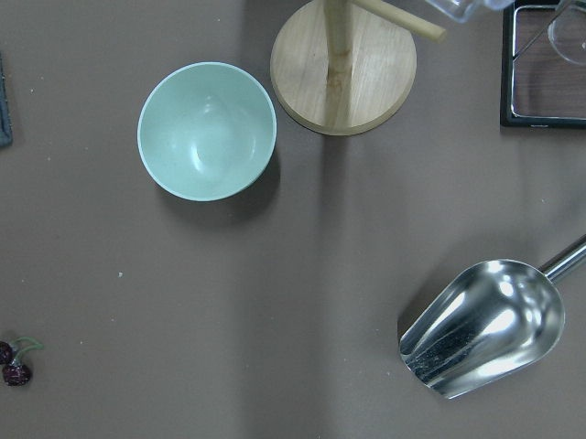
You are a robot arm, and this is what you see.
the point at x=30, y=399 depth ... 454 mm
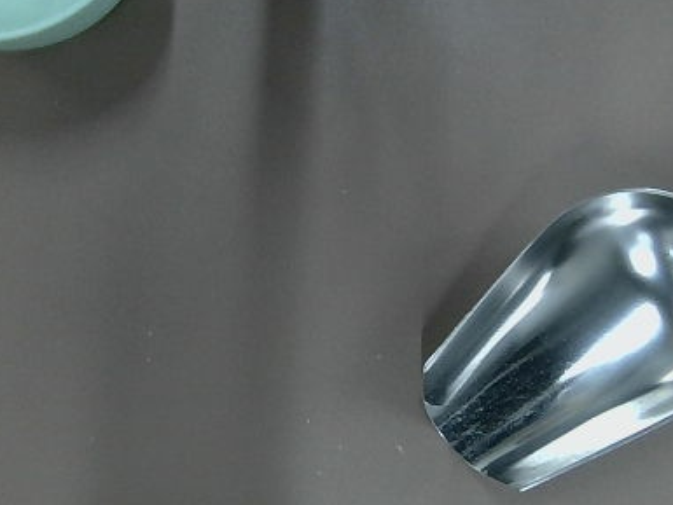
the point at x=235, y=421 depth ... 370 mm
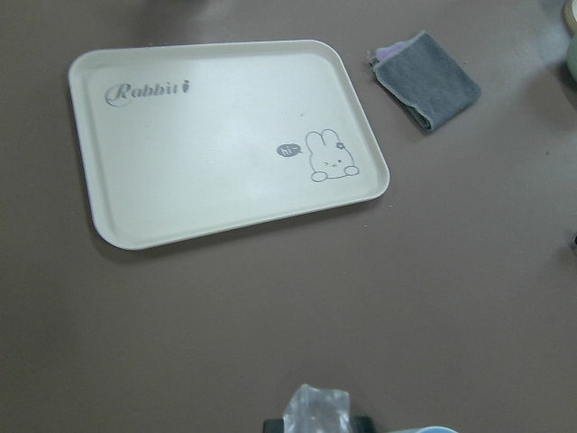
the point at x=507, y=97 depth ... 602 mm
